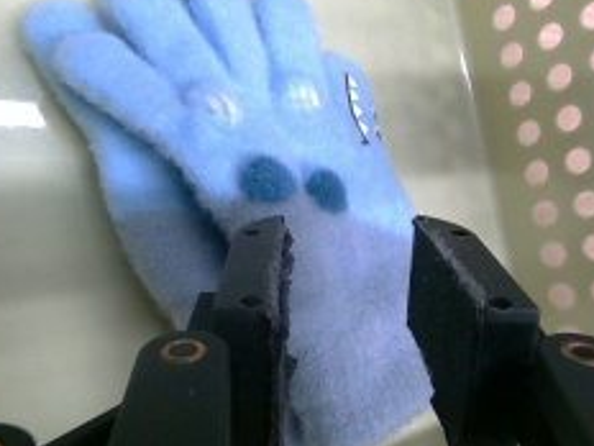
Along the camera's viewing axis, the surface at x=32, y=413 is 12.6 cm out.
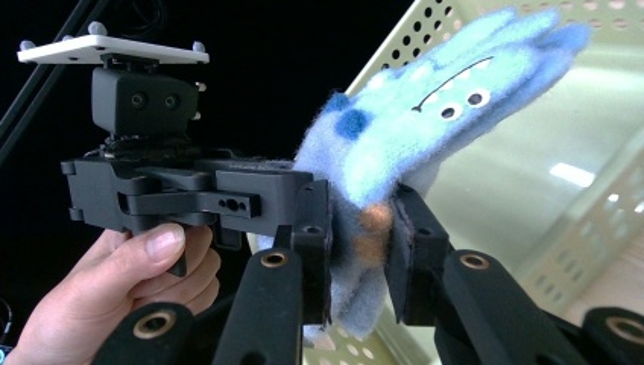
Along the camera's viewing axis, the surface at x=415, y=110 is 8.6 cm out.
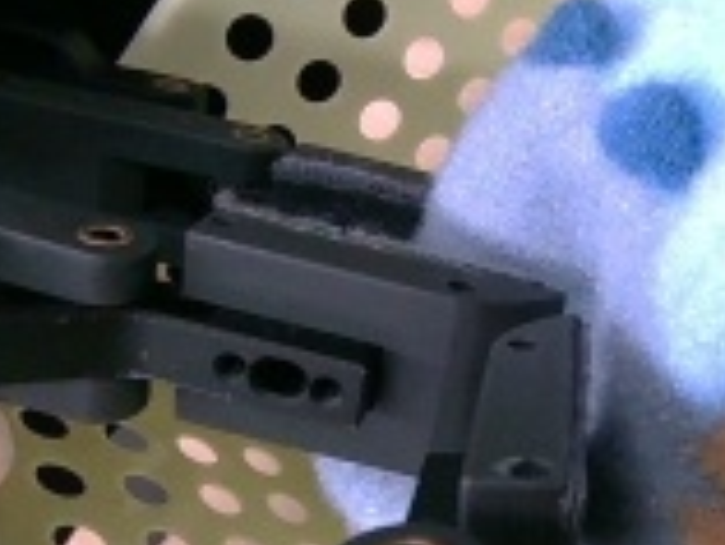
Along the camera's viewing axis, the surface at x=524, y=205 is 12.0 cm out.
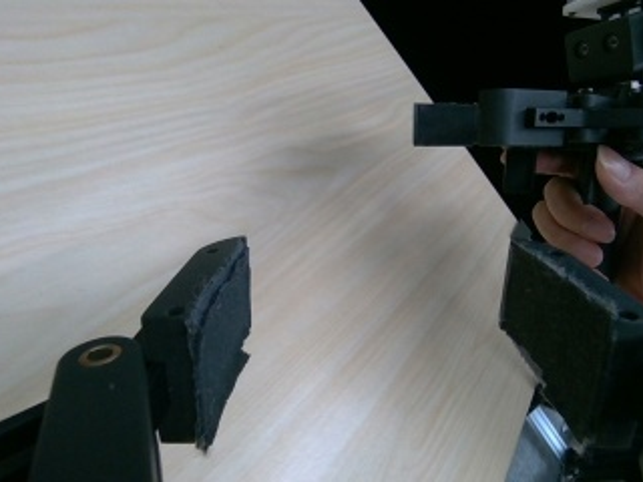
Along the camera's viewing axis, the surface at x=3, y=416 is 15.3 cm out.
